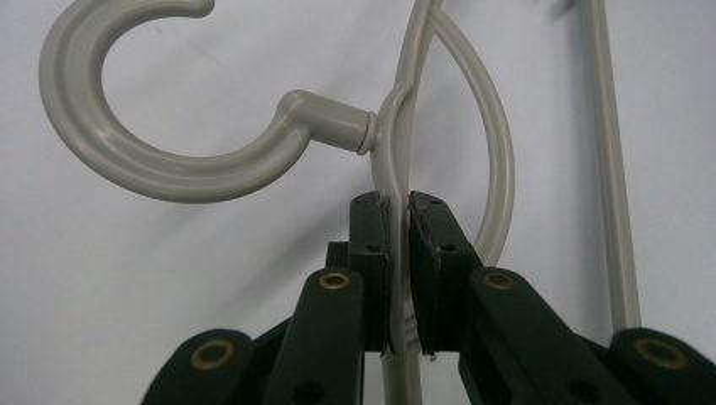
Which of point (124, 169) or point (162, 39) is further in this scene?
point (162, 39)

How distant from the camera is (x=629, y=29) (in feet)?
0.59

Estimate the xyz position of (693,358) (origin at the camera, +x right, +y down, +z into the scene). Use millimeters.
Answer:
(48, 22, 53)

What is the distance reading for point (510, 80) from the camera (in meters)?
0.17

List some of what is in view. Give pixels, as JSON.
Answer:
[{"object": "hanger", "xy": [392, 144]}]

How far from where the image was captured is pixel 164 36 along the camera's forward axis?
185 mm

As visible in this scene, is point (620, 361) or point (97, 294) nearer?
point (620, 361)

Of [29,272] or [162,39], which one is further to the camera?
[162,39]

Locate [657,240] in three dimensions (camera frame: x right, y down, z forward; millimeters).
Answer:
(122, 15, 148)

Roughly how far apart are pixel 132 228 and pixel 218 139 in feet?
0.17

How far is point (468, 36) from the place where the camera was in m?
0.18

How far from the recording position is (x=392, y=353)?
0.09 meters

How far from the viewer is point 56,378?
13.8 centimetres

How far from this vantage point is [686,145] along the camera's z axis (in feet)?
0.53

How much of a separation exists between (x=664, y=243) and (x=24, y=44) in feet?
1.02

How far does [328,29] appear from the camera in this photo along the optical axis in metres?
0.18

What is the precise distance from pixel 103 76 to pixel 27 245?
0.09 meters

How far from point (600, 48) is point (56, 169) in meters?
0.26
